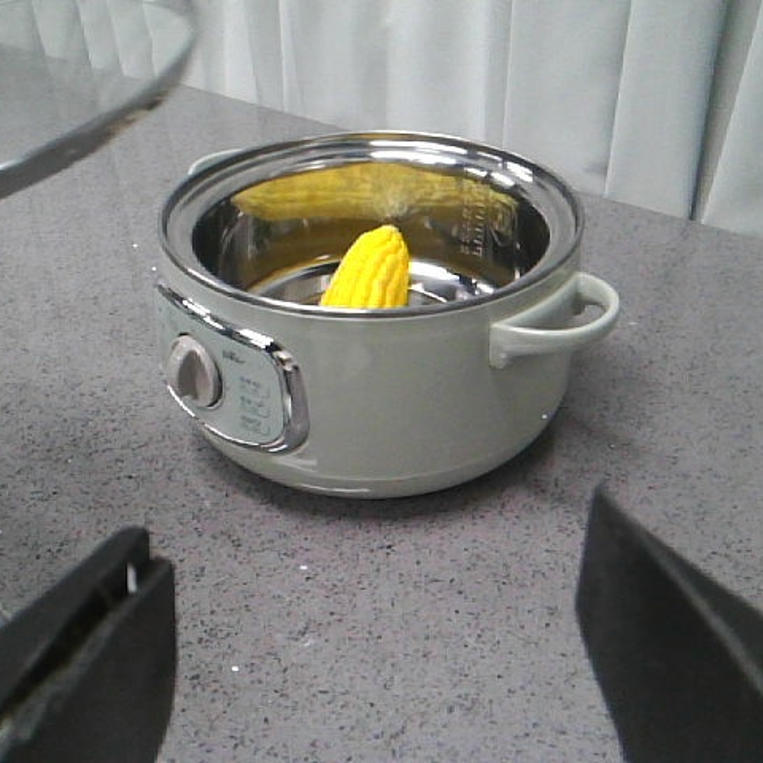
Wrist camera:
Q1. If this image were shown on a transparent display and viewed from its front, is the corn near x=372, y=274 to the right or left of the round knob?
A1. right

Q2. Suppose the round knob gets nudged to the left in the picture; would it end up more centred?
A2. no

